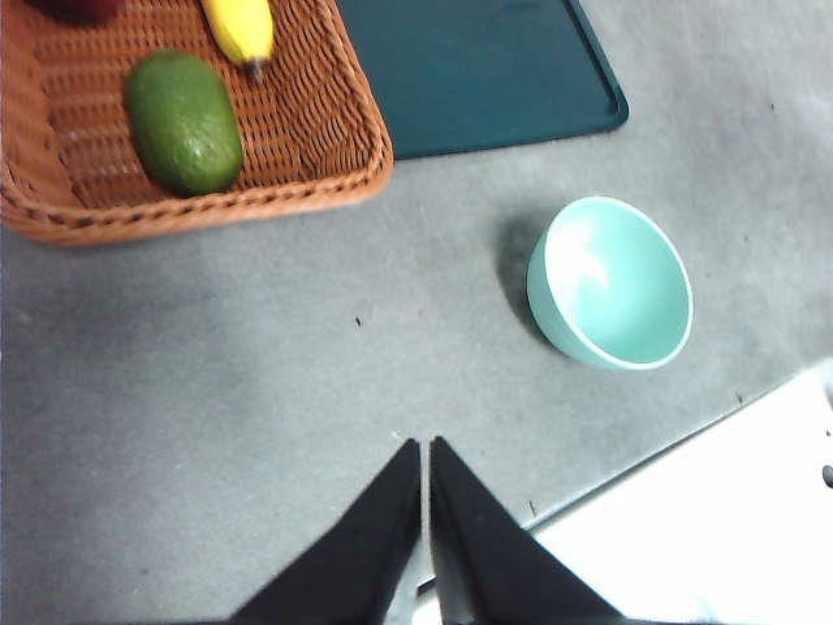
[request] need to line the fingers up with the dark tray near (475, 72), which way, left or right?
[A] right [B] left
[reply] [A] right
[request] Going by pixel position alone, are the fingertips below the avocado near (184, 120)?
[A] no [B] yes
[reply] [B] yes
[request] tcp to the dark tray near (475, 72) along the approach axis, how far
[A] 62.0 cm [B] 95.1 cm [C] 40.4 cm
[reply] [C] 40.4 cm
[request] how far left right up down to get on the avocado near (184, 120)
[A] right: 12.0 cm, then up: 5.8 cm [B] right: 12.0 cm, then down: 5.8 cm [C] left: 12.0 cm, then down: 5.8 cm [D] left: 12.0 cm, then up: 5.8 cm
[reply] [D] left: 12.0 cm, then up: 5.8 cm
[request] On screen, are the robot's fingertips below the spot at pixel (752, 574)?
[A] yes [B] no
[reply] [B] no
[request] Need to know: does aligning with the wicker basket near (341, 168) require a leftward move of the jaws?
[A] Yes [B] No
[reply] [A] Yes
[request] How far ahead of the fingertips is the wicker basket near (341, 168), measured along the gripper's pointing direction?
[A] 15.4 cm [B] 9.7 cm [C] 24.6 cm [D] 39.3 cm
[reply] [C] 24.6 cm
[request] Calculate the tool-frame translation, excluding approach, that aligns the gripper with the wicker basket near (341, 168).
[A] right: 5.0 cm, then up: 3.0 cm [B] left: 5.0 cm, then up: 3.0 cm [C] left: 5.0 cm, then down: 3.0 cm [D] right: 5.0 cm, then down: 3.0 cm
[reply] [B] left: 5.0 cm, then up: 3.0 cm
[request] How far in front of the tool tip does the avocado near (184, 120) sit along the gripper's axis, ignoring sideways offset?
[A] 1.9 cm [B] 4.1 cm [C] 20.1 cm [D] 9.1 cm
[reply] [C] 20.1 cm
